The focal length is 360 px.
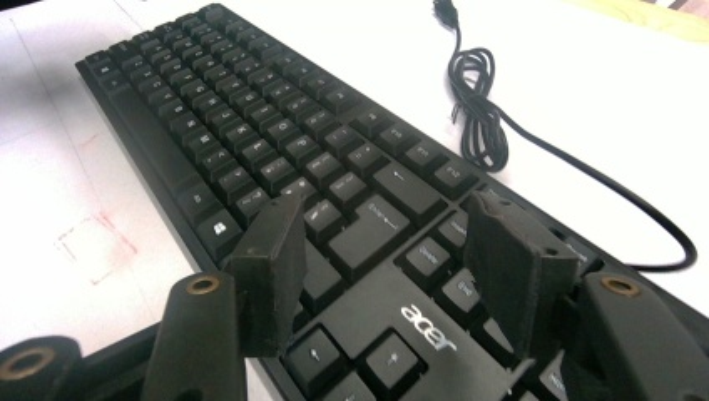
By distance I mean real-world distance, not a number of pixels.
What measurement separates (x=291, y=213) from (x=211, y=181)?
115mm

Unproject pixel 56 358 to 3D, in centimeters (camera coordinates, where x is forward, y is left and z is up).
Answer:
(5.4, 4.4, -2.4)

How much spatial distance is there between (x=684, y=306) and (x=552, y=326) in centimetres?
9.3

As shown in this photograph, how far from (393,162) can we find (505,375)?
3.94 inches

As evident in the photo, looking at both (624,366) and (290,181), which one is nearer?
(624,366)

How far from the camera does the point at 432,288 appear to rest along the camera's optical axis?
0.465ft

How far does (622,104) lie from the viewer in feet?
0.755

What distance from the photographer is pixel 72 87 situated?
281 millimetres

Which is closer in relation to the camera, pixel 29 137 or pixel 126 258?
pixel 126 258

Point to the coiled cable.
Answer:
(482, 126)

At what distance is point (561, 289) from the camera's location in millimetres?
70

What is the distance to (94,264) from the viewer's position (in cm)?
17.8

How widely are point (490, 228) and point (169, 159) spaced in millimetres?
175

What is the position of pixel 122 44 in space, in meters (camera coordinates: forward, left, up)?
(0.282, 0.181, 0.122)

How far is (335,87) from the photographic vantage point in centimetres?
22.3

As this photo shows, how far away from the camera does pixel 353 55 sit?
28.5 centimetres

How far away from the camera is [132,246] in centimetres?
18.4

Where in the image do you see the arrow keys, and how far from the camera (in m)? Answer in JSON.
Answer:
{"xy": [315, 358], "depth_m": 0.126}

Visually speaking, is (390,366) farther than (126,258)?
No
